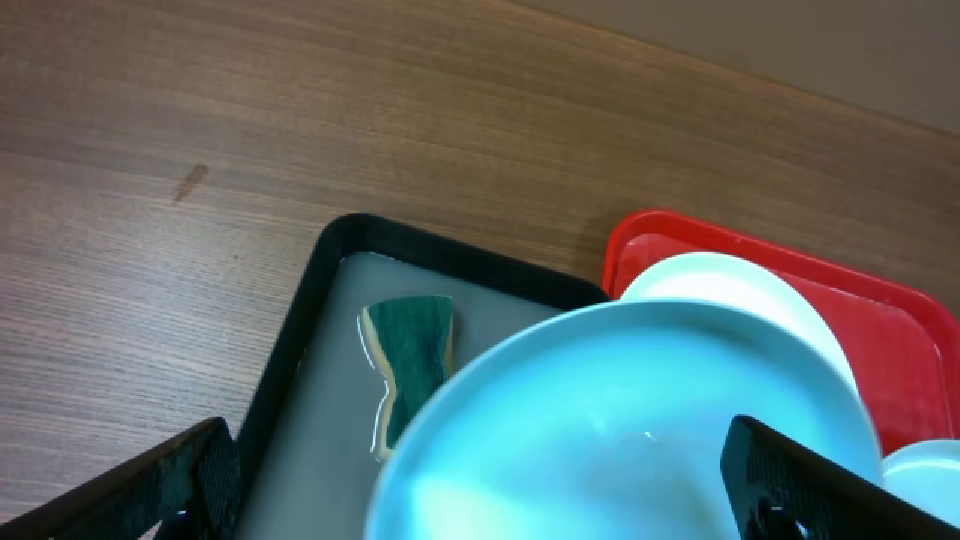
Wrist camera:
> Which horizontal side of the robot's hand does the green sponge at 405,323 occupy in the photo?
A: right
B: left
B
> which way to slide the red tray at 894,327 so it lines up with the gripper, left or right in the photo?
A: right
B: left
B
